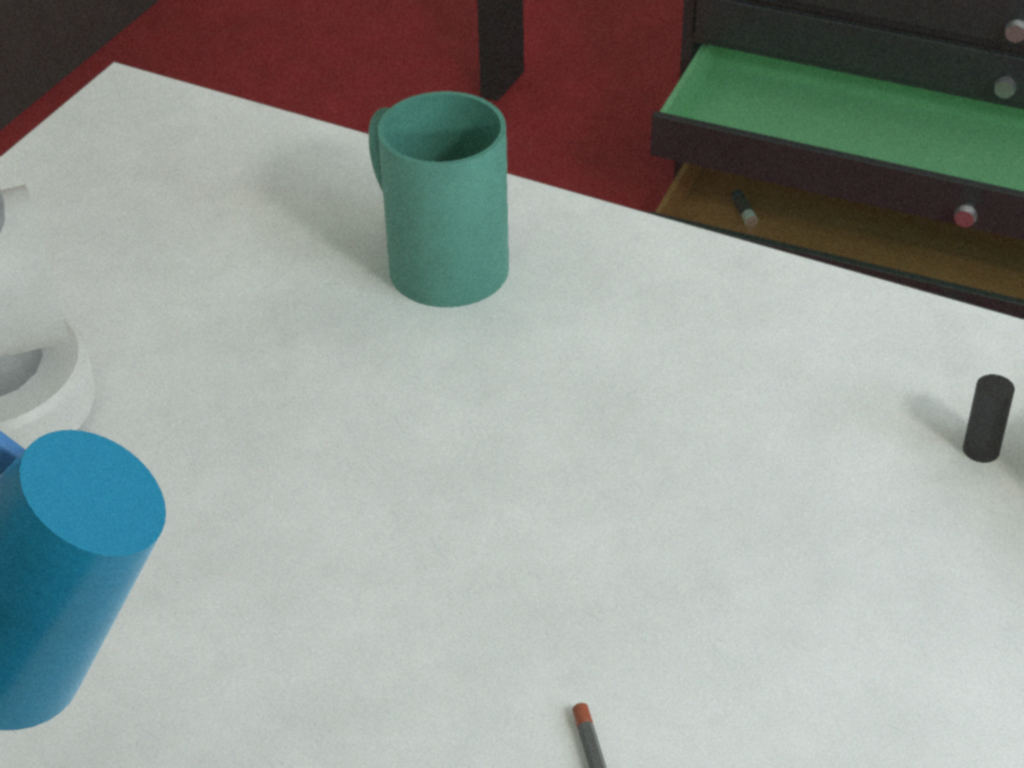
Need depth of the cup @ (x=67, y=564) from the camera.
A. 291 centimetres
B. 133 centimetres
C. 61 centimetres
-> C
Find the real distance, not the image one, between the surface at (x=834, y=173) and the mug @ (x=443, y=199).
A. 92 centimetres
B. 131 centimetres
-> B
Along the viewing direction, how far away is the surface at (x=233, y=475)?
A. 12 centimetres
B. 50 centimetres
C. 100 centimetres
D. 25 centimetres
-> C
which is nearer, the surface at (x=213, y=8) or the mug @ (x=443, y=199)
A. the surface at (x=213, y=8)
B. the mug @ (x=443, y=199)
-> B
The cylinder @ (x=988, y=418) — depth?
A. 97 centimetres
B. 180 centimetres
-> A
